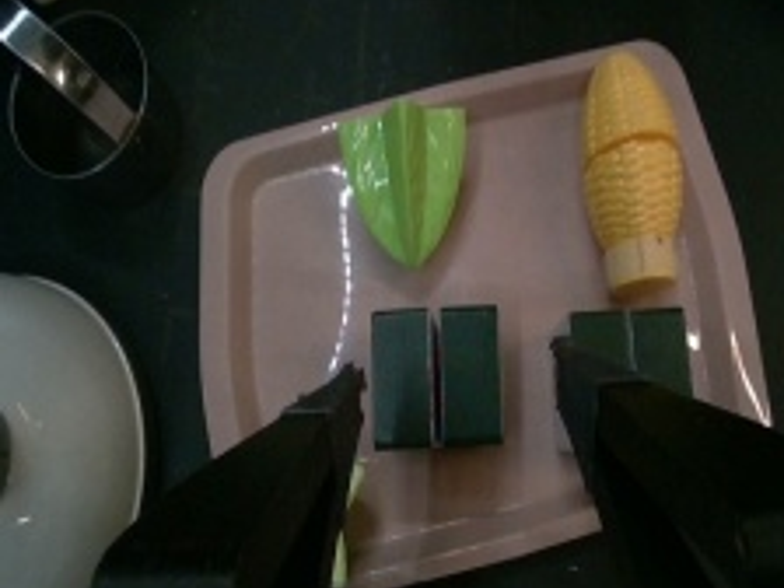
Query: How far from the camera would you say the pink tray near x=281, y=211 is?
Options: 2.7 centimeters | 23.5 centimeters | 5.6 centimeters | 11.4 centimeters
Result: 23.5 centimeters
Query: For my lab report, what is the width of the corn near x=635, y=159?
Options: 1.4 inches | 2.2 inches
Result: 1.4 inches
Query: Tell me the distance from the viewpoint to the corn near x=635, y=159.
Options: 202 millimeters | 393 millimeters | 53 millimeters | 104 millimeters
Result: 202 millimeters
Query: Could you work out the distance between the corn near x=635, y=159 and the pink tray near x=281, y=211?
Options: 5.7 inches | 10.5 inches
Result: 5.7 inches
